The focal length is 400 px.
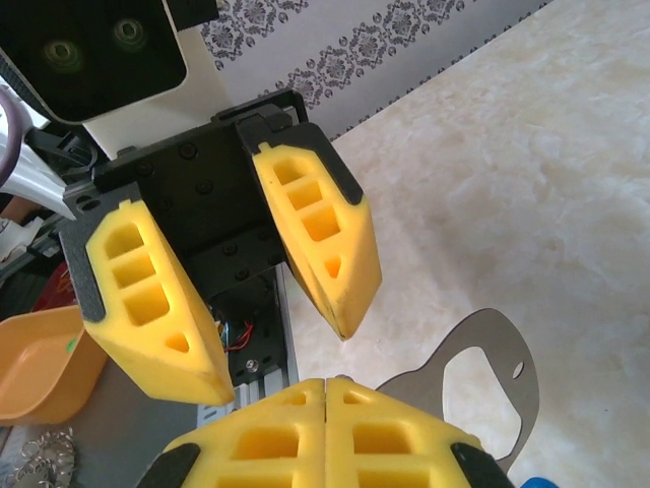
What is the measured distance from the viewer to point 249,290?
1.466 feet

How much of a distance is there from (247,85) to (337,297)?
1.958 ft

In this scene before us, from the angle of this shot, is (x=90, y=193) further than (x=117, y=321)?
Yes

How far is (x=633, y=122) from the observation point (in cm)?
37.0

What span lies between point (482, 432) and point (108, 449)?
42.7 centimetres

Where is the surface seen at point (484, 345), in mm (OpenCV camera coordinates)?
(127, 77, 317)

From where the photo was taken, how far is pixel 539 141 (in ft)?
1.361

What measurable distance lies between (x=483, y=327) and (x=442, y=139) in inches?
10.46

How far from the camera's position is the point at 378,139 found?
574mm

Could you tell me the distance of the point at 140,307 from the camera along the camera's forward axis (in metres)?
0.107

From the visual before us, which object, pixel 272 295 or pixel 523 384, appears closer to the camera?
pixel 523 384

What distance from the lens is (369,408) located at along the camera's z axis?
0.075m

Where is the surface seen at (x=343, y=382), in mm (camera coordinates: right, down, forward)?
(4, 29, 87)

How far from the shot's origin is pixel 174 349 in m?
0.099

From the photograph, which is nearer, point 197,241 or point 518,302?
point 197,241

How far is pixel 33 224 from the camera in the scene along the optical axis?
1177 millimetres

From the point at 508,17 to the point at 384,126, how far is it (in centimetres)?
28.2
